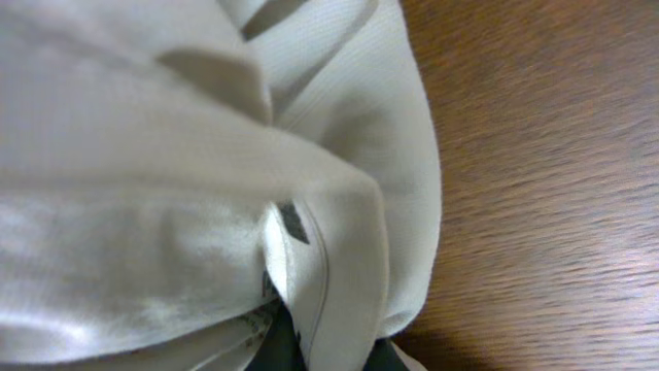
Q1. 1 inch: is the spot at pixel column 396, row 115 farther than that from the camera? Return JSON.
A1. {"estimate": true}

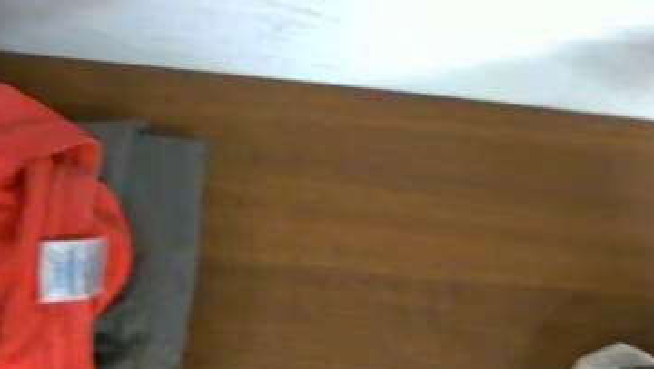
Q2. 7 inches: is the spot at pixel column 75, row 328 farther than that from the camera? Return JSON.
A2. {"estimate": true}

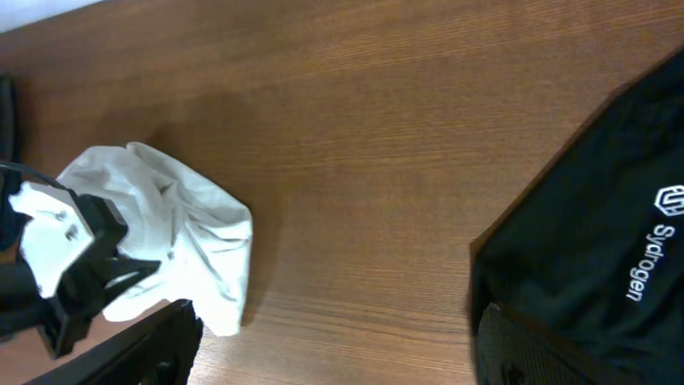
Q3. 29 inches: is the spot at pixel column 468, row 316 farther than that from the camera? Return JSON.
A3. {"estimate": false}

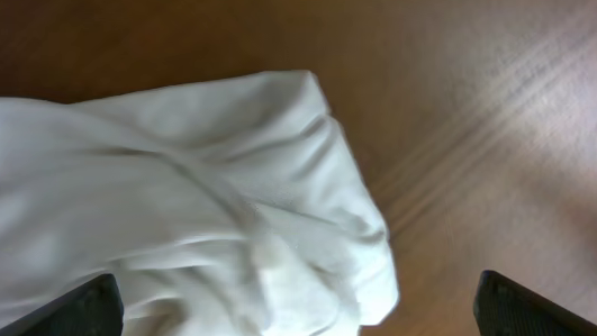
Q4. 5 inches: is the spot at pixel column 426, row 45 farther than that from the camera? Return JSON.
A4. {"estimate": true}

